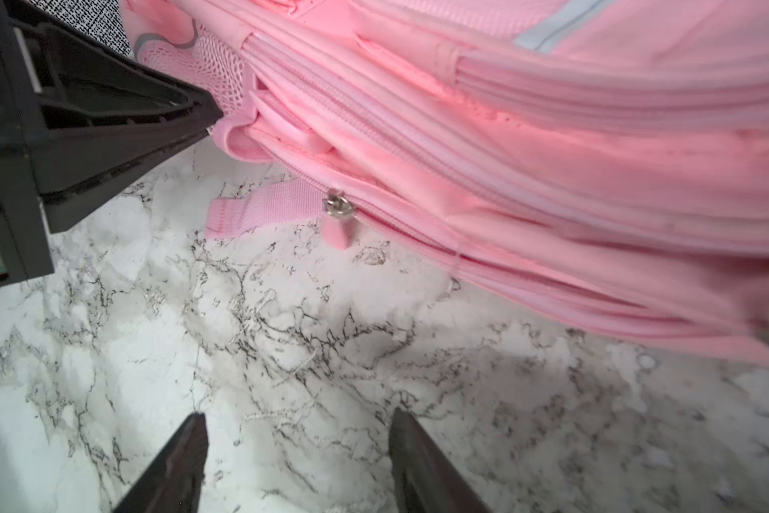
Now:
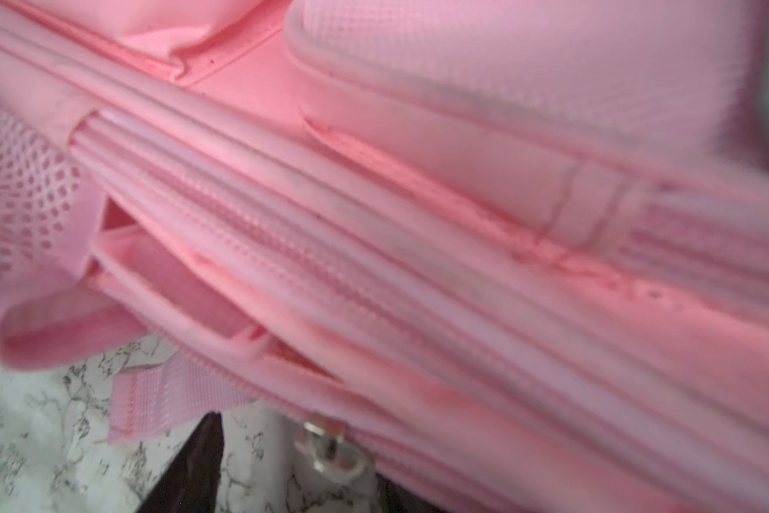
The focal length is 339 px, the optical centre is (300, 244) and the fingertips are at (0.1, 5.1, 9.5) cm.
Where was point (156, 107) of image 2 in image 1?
[278, 30]
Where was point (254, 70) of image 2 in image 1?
[332, 8]
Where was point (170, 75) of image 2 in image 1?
[288, 12]
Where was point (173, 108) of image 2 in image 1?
[285, 30]
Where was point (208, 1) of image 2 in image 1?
out of view
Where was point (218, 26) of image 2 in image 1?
out of view
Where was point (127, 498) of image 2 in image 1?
[231, 321]
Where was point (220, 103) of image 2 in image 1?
[308, 27]
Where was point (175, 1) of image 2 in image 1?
out of view
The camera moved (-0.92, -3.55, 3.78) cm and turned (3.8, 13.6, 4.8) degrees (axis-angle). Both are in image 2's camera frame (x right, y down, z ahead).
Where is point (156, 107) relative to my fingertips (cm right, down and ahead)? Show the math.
In image 1: (278, 30)
Lens distortion: small, but non-square pixels can throw off triangulation
Depth by eye ≈ 7.6 cm
Right of the camera ≈ -3.2 cm
Down from the camera ≈ -2.9 cm
From the fingertips = (right, down, depth) - fingertips = (-3.2, -2.9, 7.6) - (0.1, 5.1, 9.5) = (-3.3, -8.0, -1.9) cm
Between the fingers? no
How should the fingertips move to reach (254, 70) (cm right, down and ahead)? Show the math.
In image 1: (332, 8)
Lens distortion: small, but non-square pixels can throw off triangulation
Depth by eye ≈ 8.7 cm
Right of the camera ≈ -1.2 cm
Down from the camera ≈ -4.2 cm
From the fingertips = (right, down, depth) - fingertips = (-1.2, -4.2, 8.7) - (0.1, 5.1, 9.5) = (-1.3, -9.3, -0.8) cm
Between the fingers? no
